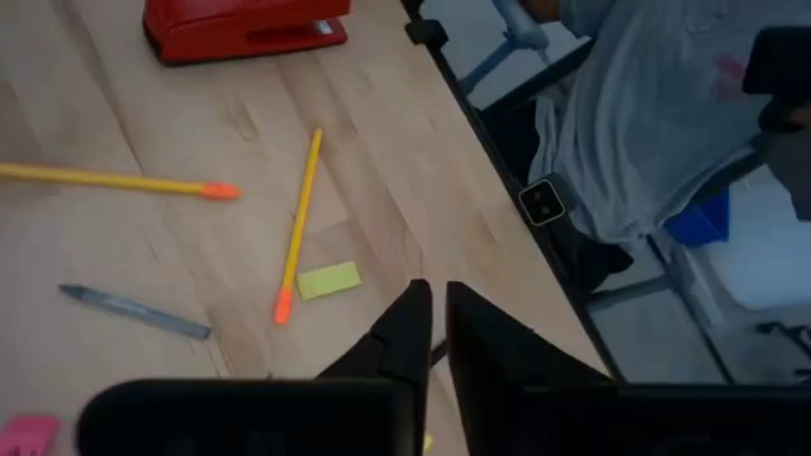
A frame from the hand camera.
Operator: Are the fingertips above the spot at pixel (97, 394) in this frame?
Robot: yes
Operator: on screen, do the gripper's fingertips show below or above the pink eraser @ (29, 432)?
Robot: above
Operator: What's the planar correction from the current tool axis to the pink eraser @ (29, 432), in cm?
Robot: 20.7 centimeters to the left, 11.5 centimeters down
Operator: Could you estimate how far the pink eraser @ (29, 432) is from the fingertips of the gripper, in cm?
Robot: around 24.6 centimeters
